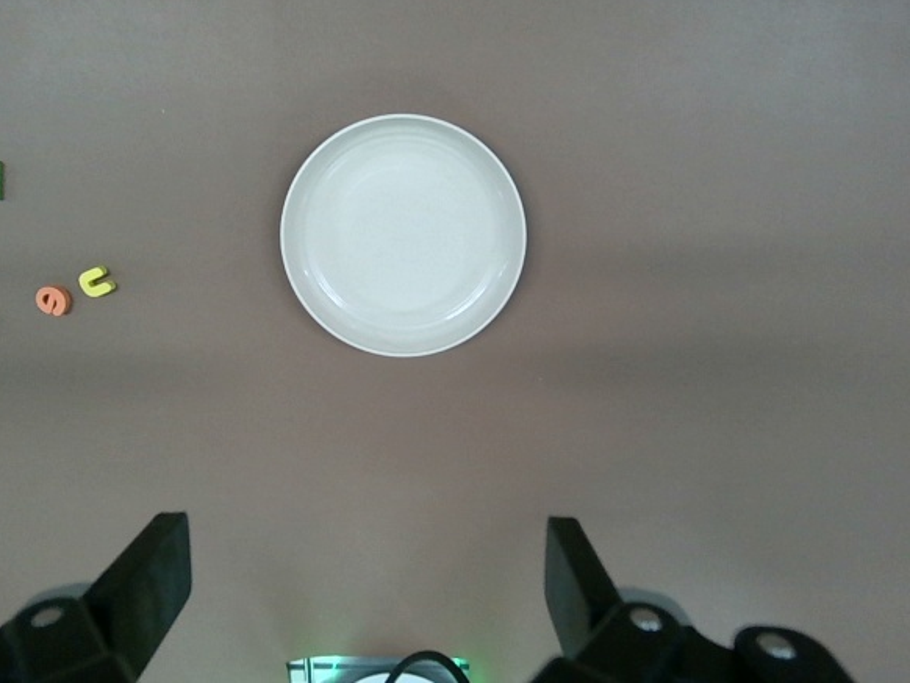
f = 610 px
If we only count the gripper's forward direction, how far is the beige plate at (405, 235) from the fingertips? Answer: 0.356 m.
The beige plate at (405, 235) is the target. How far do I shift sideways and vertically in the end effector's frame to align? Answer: Right: 0.008 m; up: 0.082 m.
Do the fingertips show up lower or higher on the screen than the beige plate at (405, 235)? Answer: Lower.
